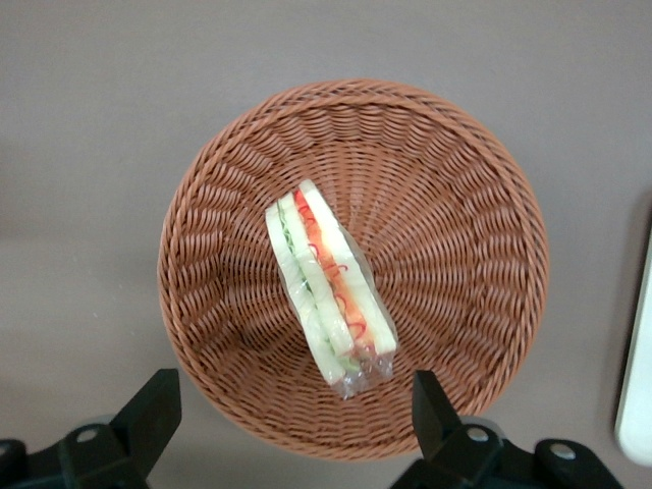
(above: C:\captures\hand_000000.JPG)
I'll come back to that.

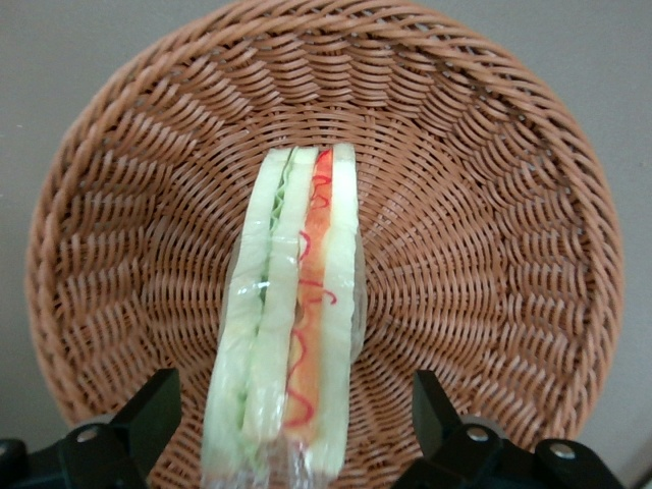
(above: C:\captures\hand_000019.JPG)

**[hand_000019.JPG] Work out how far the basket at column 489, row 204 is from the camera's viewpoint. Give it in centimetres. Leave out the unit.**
22.8

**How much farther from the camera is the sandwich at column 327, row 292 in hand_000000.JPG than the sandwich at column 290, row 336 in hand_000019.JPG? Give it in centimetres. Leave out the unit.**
10.4

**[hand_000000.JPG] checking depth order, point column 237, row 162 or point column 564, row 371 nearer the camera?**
point column 237, row 162

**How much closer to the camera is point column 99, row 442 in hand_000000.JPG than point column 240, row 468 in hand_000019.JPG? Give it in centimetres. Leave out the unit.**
2.4

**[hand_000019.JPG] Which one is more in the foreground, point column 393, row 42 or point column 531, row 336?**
point column 393, row 42

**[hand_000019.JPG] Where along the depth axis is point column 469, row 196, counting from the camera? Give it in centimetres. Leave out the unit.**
22.5

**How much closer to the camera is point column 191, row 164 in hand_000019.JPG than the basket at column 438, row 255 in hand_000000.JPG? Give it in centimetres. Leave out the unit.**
11.0

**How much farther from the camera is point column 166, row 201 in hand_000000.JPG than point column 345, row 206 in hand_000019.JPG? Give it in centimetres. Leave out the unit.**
16.9

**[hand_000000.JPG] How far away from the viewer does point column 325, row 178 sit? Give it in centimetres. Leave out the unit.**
32.4

